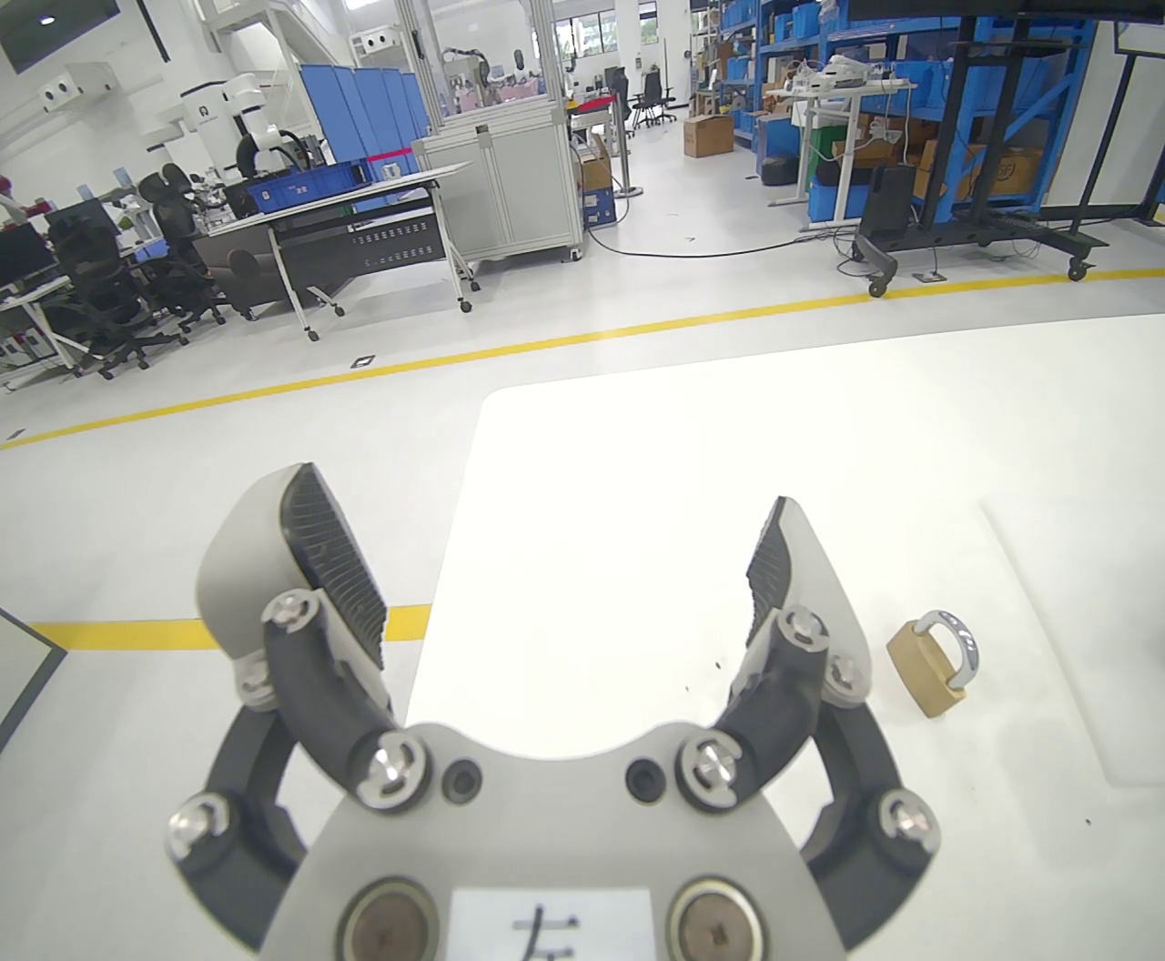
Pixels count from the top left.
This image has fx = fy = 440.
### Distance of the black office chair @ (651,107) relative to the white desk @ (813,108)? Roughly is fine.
426 cm.

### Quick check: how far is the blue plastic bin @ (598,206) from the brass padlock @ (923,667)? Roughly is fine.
396 cm.

